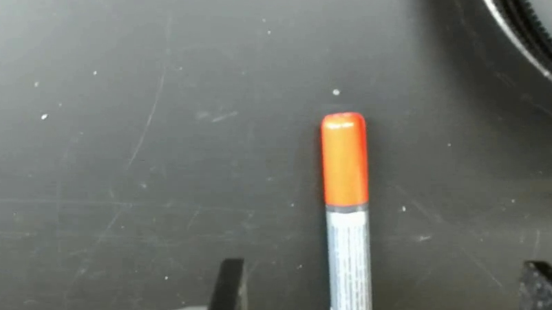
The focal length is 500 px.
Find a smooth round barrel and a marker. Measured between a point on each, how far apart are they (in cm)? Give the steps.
Smooth round barrel: pixel (352, 297), depth: about 22.0 cm
Marker: pixel (349, 250), depth: about 21.4 cm
Offset in the image plane: about 2.1 cm
Depth offset = 22.0 - 21.4 = 0.6 cm
Total distance = sqrt(offset in the image plane^2 + depth offset^2) = sqrt(2.1^2 + 0.6^2) = 2.2 cm
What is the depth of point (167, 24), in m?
0.20
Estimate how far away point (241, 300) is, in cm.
13.3
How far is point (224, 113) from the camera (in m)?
0.21
